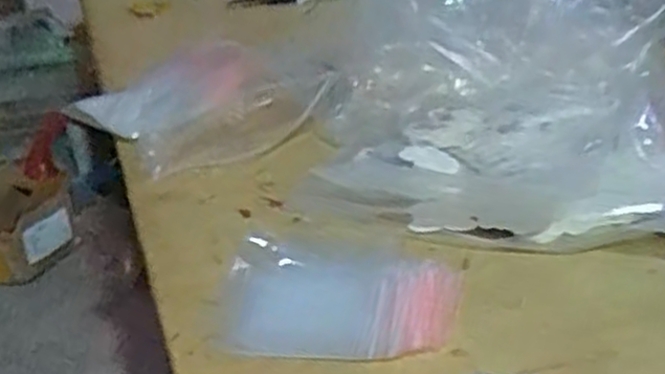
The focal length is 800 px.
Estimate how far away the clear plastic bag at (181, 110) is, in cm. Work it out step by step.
Edges: (61, 112), (332, 72)
Actual size: about 23.5 cm
Size in pixels = sqrt((332 - 61)^2 + (112 - 72)^2) = 274 px
Depth = focal length * actual size / size in pixels = 800 * 23.5 / 274 = 68.6 cm
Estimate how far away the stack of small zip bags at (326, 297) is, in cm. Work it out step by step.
Edges: (222, 289), (455, 317)
Actual size: about 13.4 cm
Size in pixels = sqrt((455 - 222)^2 + (317 - 289)^2) = 235 px
Depth = focal length * actual size / size in pixels = 800 * 13.4 / 235 = 45.6 cm
